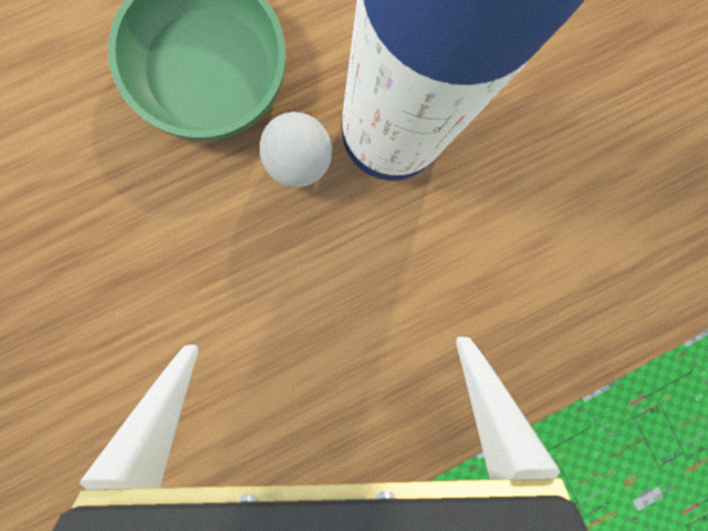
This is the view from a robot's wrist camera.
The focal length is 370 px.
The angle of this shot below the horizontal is 85°.
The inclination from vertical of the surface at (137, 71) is 42°.
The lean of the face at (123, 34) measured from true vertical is 8°.
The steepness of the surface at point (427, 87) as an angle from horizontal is 90°.
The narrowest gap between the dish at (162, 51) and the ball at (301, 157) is 9 mm.
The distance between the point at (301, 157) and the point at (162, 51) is 126 mm.
